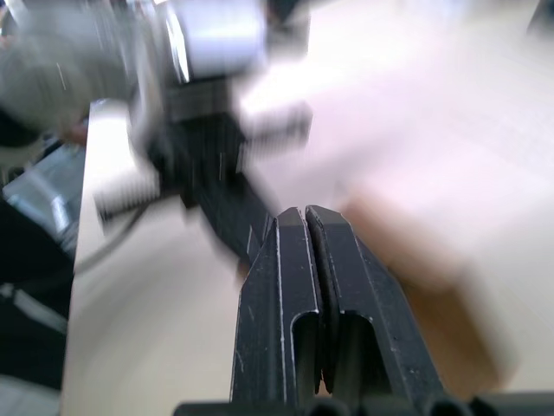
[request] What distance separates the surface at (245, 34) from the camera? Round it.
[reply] 5 in
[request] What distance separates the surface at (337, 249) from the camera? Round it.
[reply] 3 in
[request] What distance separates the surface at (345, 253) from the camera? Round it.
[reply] 3 in
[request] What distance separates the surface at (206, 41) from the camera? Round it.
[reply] 5 in
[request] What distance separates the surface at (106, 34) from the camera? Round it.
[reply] 8 in
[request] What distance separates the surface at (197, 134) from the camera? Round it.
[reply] 7 in
